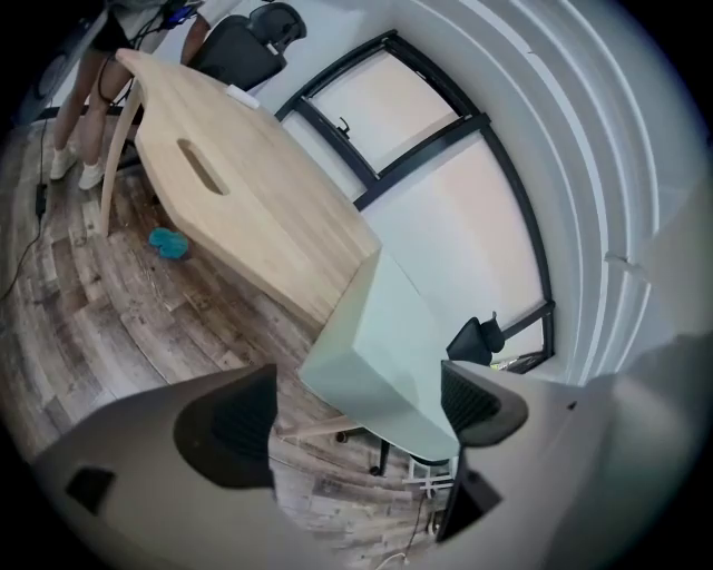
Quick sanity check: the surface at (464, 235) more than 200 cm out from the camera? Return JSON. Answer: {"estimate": false}
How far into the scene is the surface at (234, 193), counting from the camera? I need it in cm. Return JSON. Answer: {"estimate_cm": 14.5}
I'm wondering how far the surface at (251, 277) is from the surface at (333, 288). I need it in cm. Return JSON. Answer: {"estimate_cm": 10.3}
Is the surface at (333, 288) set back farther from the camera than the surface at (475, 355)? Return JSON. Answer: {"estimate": false}
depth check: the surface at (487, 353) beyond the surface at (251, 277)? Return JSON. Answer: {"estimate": true}
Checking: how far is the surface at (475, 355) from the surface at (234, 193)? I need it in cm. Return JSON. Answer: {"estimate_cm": 132.5}
